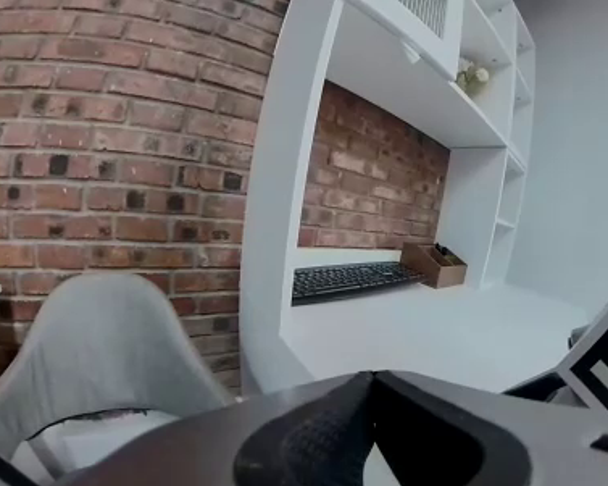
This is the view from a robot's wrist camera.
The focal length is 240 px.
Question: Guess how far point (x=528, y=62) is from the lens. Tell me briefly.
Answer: 66.8 cm from the camera.

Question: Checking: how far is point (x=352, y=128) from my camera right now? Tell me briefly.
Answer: Approximately 68.7 cm.

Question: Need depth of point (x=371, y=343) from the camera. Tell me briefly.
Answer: The camera is 34.5 cm from point (x=371, y=343).

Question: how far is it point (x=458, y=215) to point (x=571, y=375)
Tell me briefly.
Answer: Roughly 82.9 cm.

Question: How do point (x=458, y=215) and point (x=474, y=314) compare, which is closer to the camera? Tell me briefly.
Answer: Point (x=474, y=314).

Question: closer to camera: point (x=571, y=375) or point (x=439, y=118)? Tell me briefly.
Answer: Point (x=571, y=375), it seems.

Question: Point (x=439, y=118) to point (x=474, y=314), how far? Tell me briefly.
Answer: It's about 56.0 cm.

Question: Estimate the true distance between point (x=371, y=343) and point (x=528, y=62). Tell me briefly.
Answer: That's roughly 137.4 cm.

